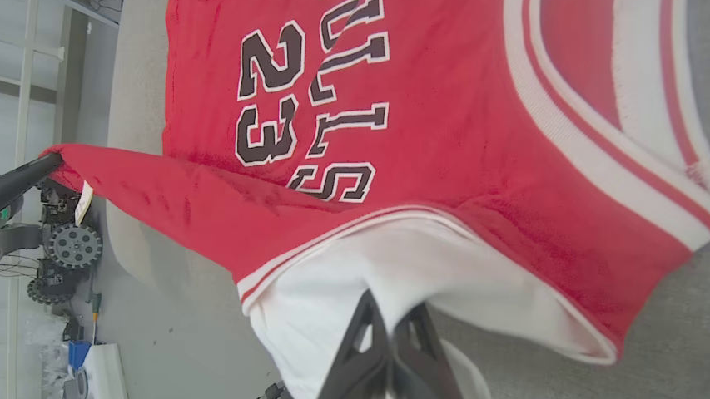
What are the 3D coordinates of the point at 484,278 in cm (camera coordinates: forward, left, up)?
(11.0, -3.6, -2.2)

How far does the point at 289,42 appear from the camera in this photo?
26.5 centimetres

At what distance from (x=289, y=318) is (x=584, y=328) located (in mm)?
96

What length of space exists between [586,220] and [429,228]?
0.194ft

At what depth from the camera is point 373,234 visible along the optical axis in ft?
0.41

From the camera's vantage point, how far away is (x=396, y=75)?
0.20 m

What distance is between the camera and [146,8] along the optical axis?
51.0cm

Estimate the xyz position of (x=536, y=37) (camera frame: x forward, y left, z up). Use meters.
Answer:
(0.156, -0.069, 0.062)

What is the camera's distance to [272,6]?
11.19 inches

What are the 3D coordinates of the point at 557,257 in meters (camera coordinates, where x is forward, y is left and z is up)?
(0.142, -0.073, -0.021)

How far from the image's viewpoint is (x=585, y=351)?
12.2 cm

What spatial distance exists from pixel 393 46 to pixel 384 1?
25 millimetres

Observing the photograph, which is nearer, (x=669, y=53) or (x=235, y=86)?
(x=669, y=53)

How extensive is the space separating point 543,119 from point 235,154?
21.3 centimetres

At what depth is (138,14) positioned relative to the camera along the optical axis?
526 millimetres

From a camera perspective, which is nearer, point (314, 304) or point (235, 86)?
point (314, 304)

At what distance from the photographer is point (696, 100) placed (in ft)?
0.39

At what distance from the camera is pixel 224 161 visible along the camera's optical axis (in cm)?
31.0

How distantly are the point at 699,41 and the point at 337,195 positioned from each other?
0.16m

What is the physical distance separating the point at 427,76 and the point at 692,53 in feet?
0.32

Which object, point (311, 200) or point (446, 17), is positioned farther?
point (311, 200)

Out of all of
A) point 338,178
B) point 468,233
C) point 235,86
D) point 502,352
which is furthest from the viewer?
point 235,86

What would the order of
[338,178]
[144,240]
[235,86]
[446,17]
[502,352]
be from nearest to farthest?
[502,352] → [446,17] → [338,178] → [235,86] → [144,240]
